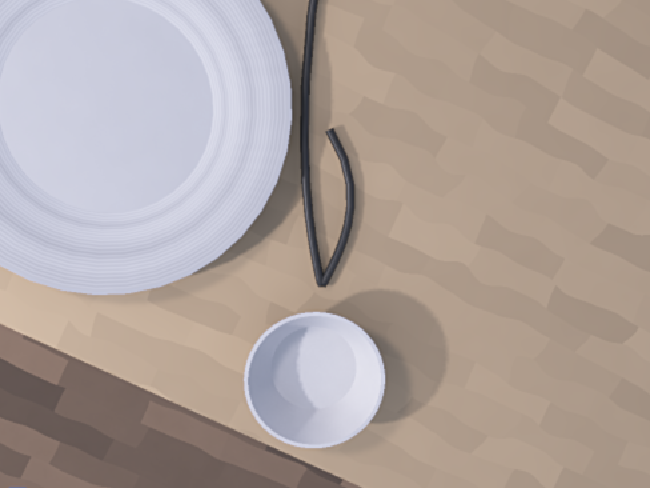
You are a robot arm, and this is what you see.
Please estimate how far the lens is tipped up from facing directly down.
Approximately 10 degrees.
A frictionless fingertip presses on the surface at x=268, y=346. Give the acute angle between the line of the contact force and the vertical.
Approximately 59 degrees.
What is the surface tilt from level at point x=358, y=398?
Approximately 60 degrees.
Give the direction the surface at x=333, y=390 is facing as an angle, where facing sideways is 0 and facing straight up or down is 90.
Approximately 90 degrees.
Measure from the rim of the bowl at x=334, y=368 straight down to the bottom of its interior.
Approximately 2.2 cm.
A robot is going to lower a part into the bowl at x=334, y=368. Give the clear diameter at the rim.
Approximately 7.9 cm.
